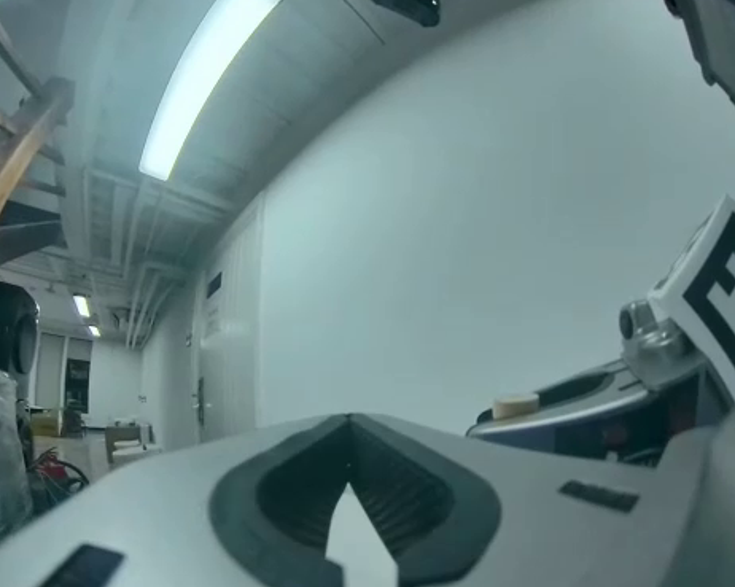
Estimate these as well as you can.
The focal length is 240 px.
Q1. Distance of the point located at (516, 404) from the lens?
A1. 4.2in

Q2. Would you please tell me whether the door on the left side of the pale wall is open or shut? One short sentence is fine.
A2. The door appears to be shut.

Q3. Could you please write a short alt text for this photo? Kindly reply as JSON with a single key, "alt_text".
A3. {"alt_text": "Wide-angle view from a gripper-mounted camera in an indoor space with a pale wall, exposed ceiling pipes and bright overhead lighting."}

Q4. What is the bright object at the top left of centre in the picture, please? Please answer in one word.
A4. Light

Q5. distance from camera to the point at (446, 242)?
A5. 16.2in

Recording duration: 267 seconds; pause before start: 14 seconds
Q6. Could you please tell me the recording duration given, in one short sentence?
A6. The recording duration is 267 seconds.

